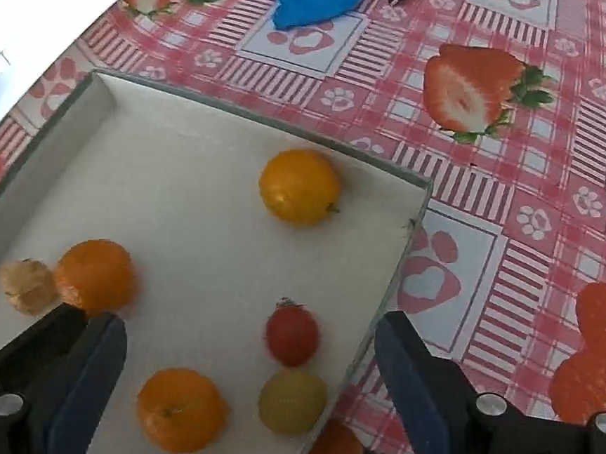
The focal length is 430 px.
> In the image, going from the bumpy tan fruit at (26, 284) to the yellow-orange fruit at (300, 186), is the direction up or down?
up
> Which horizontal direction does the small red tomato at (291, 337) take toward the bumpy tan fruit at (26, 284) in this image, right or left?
left
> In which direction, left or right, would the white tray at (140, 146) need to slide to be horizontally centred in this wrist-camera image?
right
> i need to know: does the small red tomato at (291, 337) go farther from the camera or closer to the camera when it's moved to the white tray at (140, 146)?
farther
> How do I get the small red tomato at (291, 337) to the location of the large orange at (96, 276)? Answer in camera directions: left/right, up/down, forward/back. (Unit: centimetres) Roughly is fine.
left 8, then up 2, then forward 1
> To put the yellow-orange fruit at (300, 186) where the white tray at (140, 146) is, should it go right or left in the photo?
left
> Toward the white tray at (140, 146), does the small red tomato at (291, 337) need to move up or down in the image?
up
